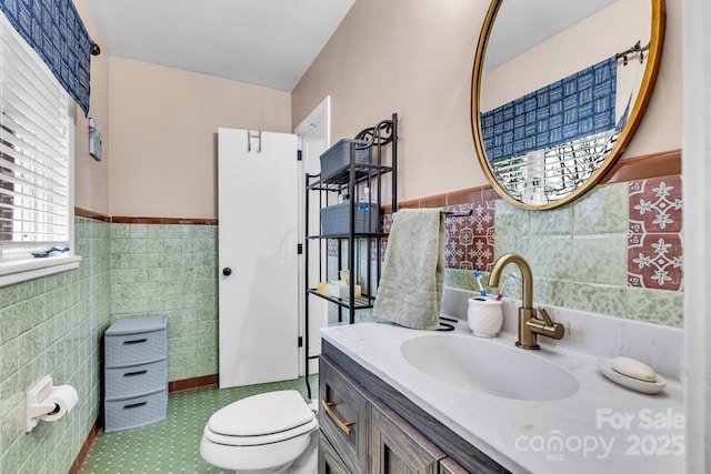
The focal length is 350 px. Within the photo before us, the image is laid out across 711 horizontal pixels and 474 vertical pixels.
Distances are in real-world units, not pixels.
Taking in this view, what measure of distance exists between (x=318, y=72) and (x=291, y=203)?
0.99m

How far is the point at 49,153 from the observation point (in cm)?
142

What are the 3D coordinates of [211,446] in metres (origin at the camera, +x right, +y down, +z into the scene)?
(-0.54, 0.79, 1.32)

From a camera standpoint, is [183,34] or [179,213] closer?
[183,34]

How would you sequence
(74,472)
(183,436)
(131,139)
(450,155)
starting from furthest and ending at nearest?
(131,139)
(183,436)
(74,472)
(450,155)

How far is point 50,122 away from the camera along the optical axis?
1414 mm

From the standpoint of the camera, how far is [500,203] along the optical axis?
1079 millimetres

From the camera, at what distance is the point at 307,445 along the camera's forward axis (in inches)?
55.4

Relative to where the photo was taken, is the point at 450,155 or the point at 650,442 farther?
the point at 450,155

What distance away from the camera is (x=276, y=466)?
136 centimetres

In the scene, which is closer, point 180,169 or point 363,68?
point 363,68

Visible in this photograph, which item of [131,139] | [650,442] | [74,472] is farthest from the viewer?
[131,139]

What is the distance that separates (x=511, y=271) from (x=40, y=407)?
1.59 m

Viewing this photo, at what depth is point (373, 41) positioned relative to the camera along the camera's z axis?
1.81 m

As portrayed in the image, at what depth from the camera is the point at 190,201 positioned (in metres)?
2.73

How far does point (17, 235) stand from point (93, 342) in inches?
42.9

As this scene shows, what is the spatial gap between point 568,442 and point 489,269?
2.23 ft

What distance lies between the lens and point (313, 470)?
1441mm

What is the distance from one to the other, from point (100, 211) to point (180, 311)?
2.94 ft

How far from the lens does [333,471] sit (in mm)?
1019

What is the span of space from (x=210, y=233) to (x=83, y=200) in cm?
97

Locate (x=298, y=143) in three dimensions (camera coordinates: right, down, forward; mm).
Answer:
(-466, -759, 2869)

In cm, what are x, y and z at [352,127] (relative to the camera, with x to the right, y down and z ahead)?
(-2, -63, 203)
